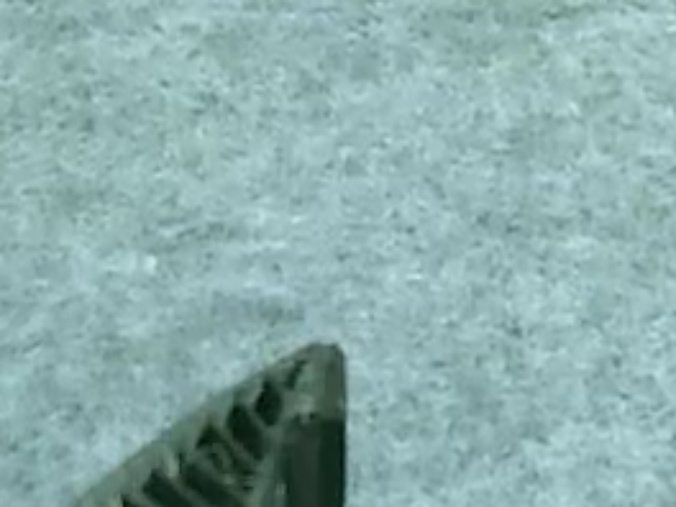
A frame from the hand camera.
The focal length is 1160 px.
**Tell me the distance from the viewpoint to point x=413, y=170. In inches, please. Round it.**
8 inches

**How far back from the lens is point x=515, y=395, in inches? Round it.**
7 inches

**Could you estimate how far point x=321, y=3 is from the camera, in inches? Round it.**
8 inches

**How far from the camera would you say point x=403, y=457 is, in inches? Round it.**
7 inches

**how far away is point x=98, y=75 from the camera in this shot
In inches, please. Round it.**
8 inches

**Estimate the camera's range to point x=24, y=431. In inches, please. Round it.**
7 inches

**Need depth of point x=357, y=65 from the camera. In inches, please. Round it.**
8 inches

